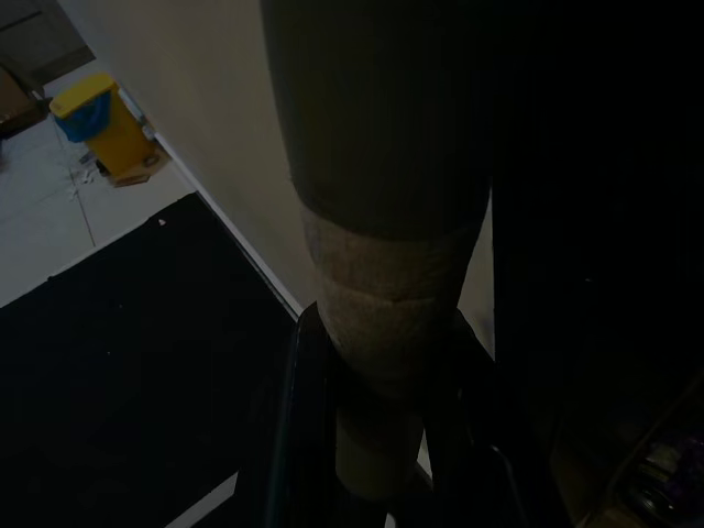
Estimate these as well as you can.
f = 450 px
(1) Work out how far point column 350, row 273 is from the camera's viewpoint. Answer in a sentence.
Solution: The z-distance from the camera to point column 350, row 273 is 6.1 centimeters.
(2) How far off is point column 362, row 42 from whoever took this picture? Answer in a sentence.
Solution: The depth at point column 362, row 42 is 6.4 centimeters.
(3) Point to the thick pole.
Solution: column 380, row 319
